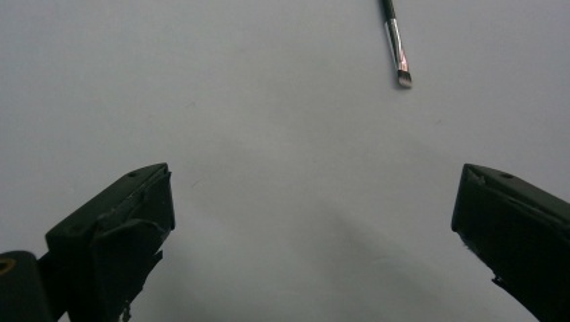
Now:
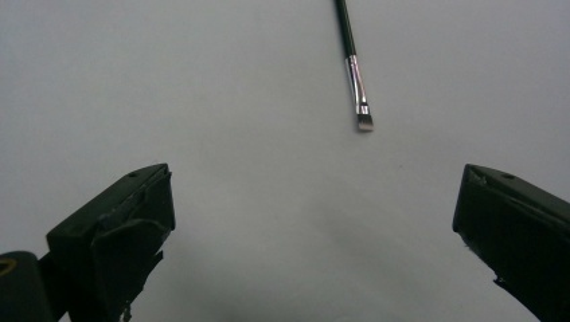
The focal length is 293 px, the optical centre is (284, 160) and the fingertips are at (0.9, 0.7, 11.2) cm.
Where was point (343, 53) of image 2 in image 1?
[382, 16]
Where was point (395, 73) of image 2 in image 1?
[435, 38]
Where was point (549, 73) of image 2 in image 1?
out of view
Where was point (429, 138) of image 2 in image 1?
[467, 98]
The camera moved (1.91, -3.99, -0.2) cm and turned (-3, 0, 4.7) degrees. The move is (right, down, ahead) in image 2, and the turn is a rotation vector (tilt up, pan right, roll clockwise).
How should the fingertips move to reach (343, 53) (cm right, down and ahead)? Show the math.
Match in image 1: (382, 16)
Lens distortion: small
Corrected for the turn = (382, 16) rotated by (3, 0, -4.7) degrees = (372, -11)
Parallax in y = -11 - 53 = -64 px
Pixels from centre = -11 - 160 = -171 px
Depth = (focal length · move down - pixels from centre · move ahead) / parallax = (293 · (-3.99) - (-171) · (-0.2)) / (-64) = (-1169.07 - 34.2) / (-64) = -1203.27 / (-64) = 18.8 cm
Right of the camera = (x - centre x) · depth / focal length = (343 - 284) · 18.8 / 293 = 3.8 cm
Down from the camera = (y - centre y) · depth / focal length = (53 - 160) · 18.8 / 293 = -6.9 cm
From the fingertips = (right, down, depth) - fingertips = (3.8, -6.9, 18.8) - (0.9, 0.7, 11.2) = (2.9, -7.6, 7.6) cm
If I closed now, would that point be between the fingertips? no
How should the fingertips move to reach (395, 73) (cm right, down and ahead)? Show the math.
Match in image 1: (435, 38)
Lens distortion: small
Corrected for the turn = (435, 38) rotated by (3, 0, -4.7) degrees = (427, 7)
Parallax in y = 7 - 73 = -66 px
Pixels from centre = 7 - 160 = -153 px
Depth = (focal length · move down - pixels from centre · move ahead) / parallax = (293 · (-3.99) - (-153) · (-0.2)) / (-66) = (-1169.07 - 30.6) / (-66) = -1199.67 / (-66) = 18.2 cm
Right of the camera = (x - centre x) · depth / focal length = (395 - 284) · 18.2 / 293 = 6.9 cm
Down from the camera = (y - centre y) · depth / focal length = (73 - 160) · 18.2 / 293 = -5.4 cm
From the fingertips = (right, down, depth) - fingertips = (6.9, -5.4, 18.2) - (0.9, 0.7, 11.2) = (6.0, -6.1, 7.0) cm
If I closed now, would that point be between the fingertips? no
